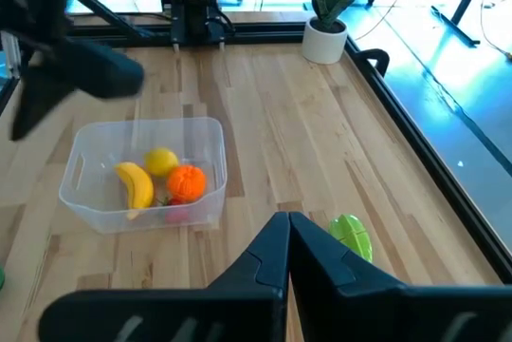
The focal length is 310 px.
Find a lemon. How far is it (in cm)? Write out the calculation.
Location: (162, 161)
Endpoints: (144, 162), (178, 162)
Span in pixels = 178 − 144 = 34 px
Real span ≈ 5.1 cm
Distance = focal length × real span ÷ span in pixels = 310 × 5.1 ÷ 34 = 46.5 cm
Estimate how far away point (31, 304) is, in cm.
35.1
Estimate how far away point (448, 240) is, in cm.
44.9
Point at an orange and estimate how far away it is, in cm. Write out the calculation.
Location: (187, 180)
Endpoints: (167, 183), (206, 183)
Span in pixels = 206 − 167 = 39 px
Real span ≈ 5.4 cm
Distance = focal length × real span ÷ span in pixels = 310 × 5.4 ÷ 39 = 42.9 cm
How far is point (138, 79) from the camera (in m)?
0.24
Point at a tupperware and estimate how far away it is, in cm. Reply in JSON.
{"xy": [143, 185], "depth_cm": 42.4}
